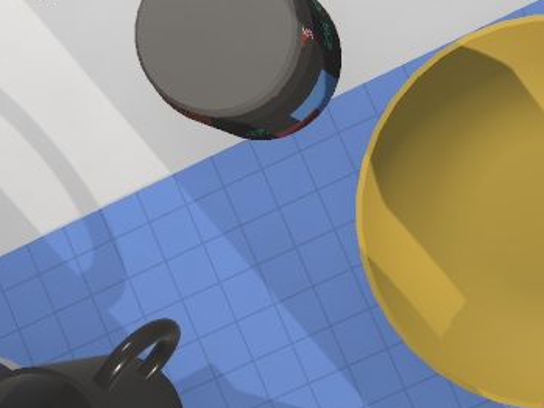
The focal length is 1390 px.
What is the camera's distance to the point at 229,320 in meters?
0.721

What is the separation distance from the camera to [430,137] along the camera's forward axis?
0.685 metres

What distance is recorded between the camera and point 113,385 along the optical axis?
65.5 centimetres

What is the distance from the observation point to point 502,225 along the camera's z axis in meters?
0.686

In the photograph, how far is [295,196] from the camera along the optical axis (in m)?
0.716

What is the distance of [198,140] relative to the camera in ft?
2.399

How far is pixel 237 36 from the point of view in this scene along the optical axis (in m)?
0.628

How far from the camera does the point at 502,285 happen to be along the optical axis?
0.684 m
